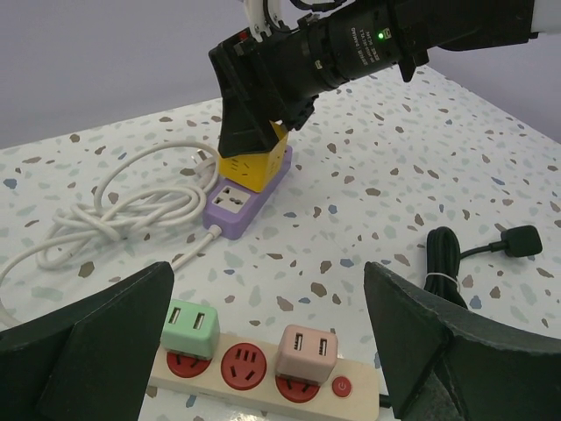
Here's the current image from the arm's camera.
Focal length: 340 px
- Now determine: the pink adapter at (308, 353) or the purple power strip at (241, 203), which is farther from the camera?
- the purple power strip
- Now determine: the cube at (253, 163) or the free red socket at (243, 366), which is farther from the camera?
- the cube
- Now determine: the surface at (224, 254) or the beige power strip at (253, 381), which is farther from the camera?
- the surface at (224, 254)
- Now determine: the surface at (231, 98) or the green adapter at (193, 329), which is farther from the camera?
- the surface at (231, 98)
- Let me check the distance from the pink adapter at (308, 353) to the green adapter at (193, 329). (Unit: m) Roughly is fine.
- 0.08 m
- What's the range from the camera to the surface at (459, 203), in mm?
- 475 mm
